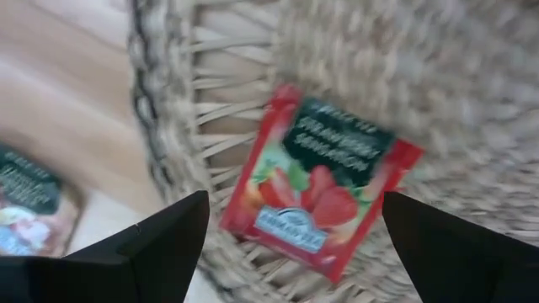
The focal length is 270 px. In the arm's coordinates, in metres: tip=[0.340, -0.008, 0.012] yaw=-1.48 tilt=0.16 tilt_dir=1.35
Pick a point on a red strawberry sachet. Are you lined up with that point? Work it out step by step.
Red strawberry sachet: pixel (326, 162)
Spot straight below the gripper: (299, 183)
Offset right in the image ≈ 0.012 m
Offset up in the image ≈ 0.010 m
Image right, in the arm's axes = (cos(yaw), sin(yaw)) = (cos(-1.48), sin(-1.48)) = (0.091, -0.996)
Image up, in the arm's axes = (-sin(yaw), cos(yaw)) = (0.996, 0.091)
Move = offset right × image right + offset up × image up = 0.012 × (0.091, -0.996) + 0.010 × (0.996, 0.091) = (0.011, -0.011) m
Goal = tip + move = (0.340, -0.008) + (0.011, -0.011) = (0.351, -0.019) m
Length of the move = √(0.011² + (-0.011)²) = 0.016 m
Lined up (within 0.02 m)? 0.016 < 0.02, so yes
